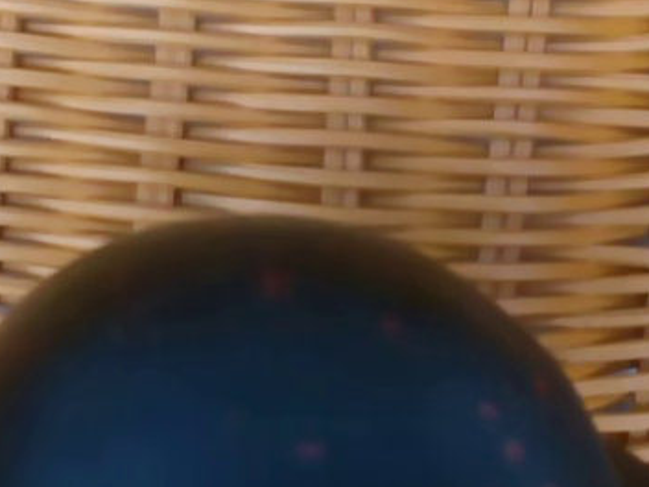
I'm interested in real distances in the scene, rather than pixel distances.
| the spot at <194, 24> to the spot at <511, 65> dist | 5.5 cm. |
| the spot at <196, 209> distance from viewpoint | 19.2 cm. |
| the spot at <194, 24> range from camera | 18.9 cm. |
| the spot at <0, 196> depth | 19.1 cm. |
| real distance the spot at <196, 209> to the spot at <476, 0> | 6.0 cm. |
